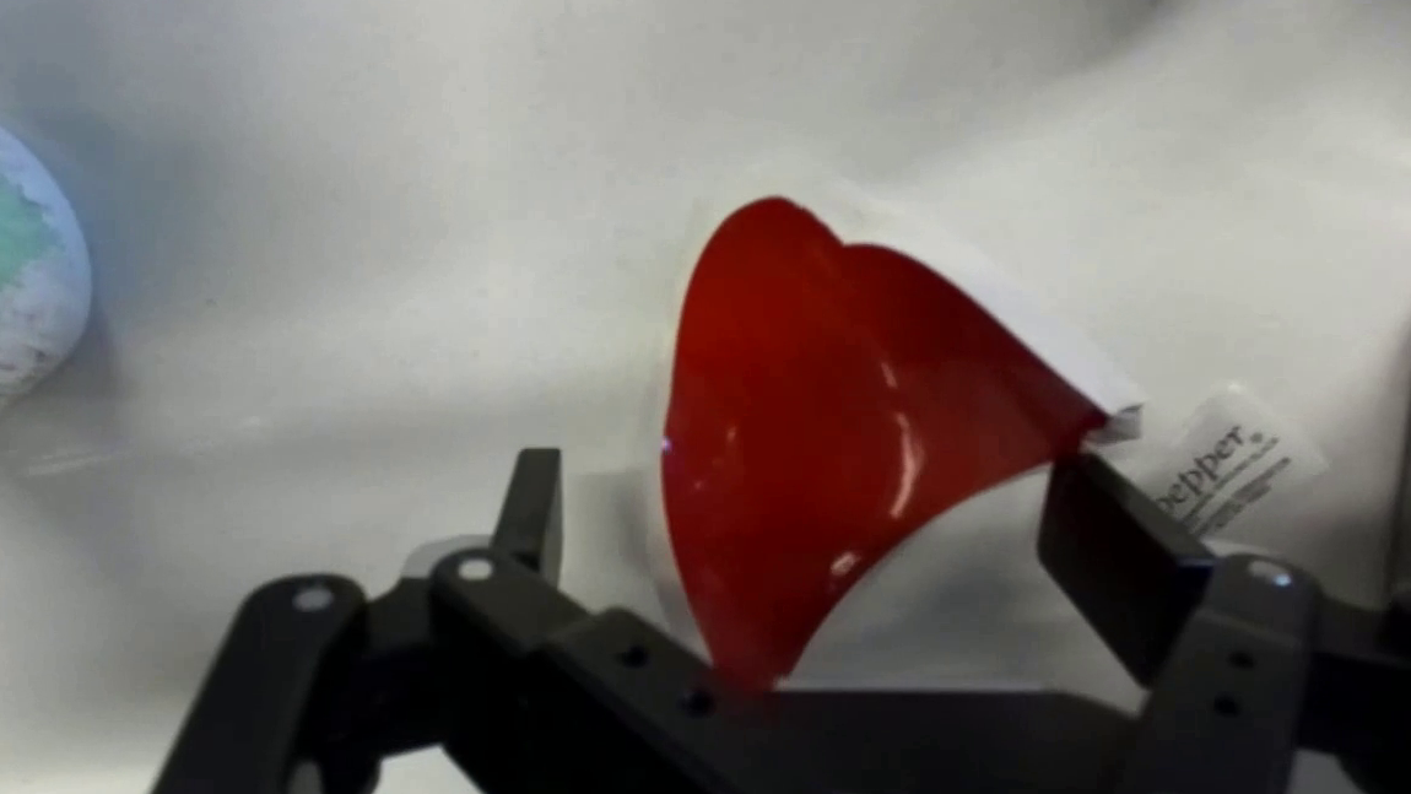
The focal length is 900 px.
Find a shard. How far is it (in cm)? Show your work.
Pixel: (799, 422)
Edge pixels: (709, 213), (926, 525)
Size in pixels = sqrt((926 - 709)^2 + (525 - 213)^2) = 380 px
Real size: about 7.0 cm
Depth = focal length * real size / size in pixels = 900 * 7.0 / 380 = 16.6 cm
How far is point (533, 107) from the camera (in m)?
0.16
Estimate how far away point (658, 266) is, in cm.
16.8
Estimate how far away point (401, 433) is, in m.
0.18
